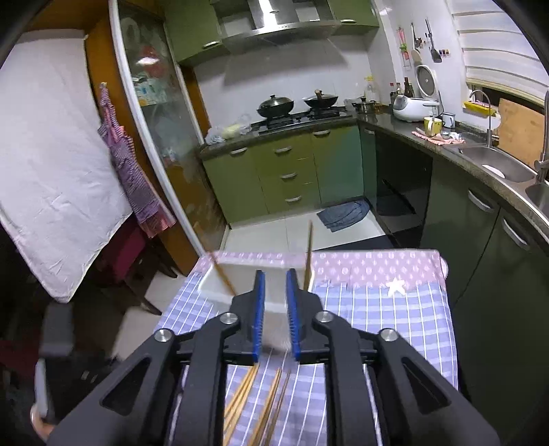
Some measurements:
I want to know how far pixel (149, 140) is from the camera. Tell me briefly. Maybe 0.93 meters.
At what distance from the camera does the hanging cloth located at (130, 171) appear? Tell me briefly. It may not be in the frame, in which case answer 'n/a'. The hanging cloth located at (130, 171) sits about 0.96 meters away.
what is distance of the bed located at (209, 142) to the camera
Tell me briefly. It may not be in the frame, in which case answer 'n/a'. n/a
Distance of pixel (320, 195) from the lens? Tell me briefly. Approximately 1.78 meters.
